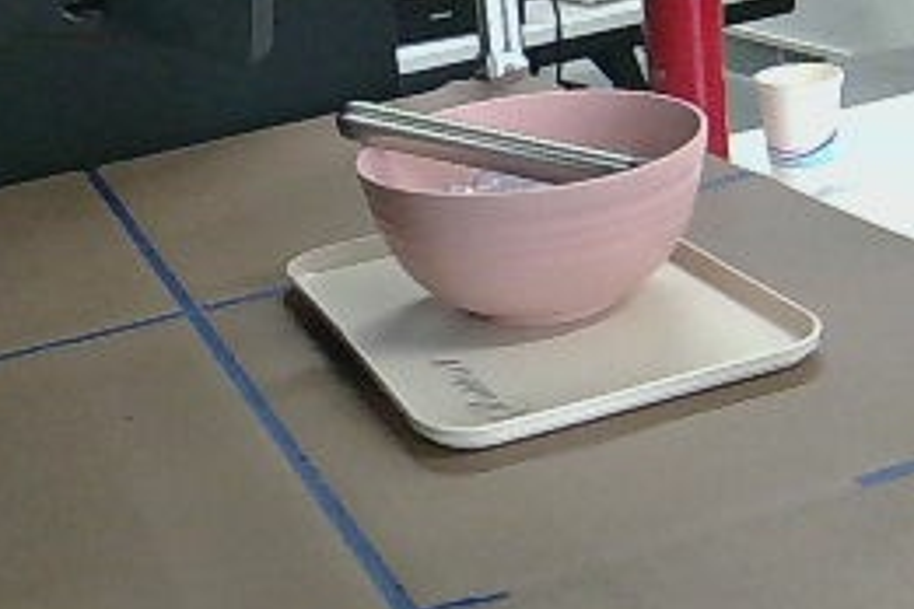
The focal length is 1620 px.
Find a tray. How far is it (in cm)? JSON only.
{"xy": [702, 327], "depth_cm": 86.9}
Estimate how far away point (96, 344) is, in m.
0.985
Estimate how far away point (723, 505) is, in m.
0.695
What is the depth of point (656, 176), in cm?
83.8
